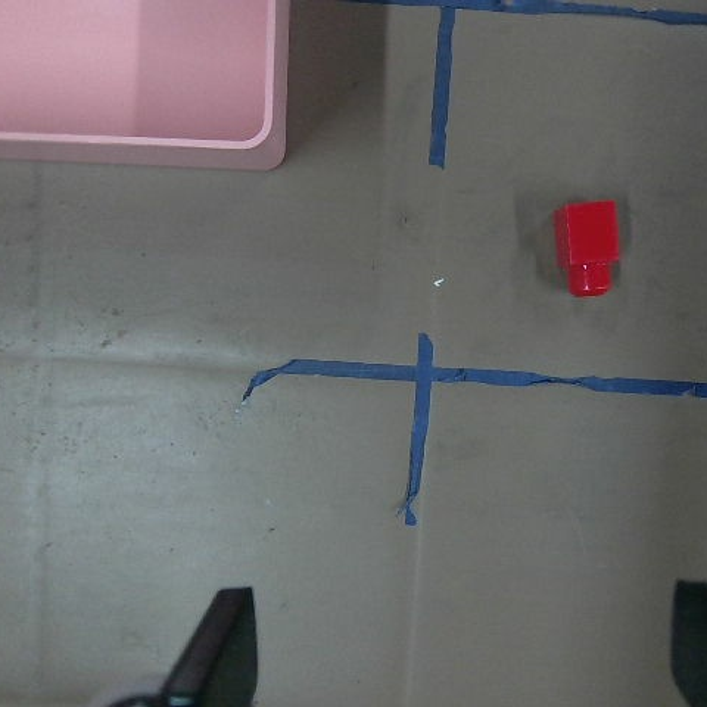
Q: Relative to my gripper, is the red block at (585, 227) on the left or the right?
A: right
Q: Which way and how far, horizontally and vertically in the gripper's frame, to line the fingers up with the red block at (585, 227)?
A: right 0.094 metres; up 0.105 metres
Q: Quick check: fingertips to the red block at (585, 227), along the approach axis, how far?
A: 0.269 metres
